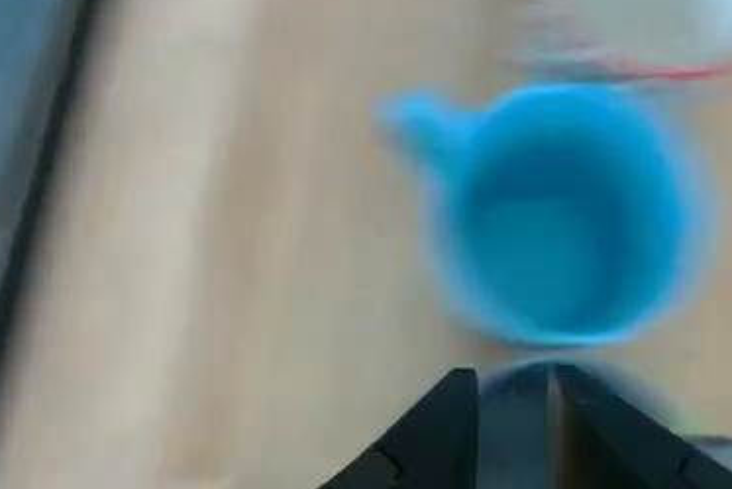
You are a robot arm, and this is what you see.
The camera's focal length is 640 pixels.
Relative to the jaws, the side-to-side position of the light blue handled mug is 0.041 m right.
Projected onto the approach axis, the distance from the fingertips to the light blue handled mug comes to 0.186 m.
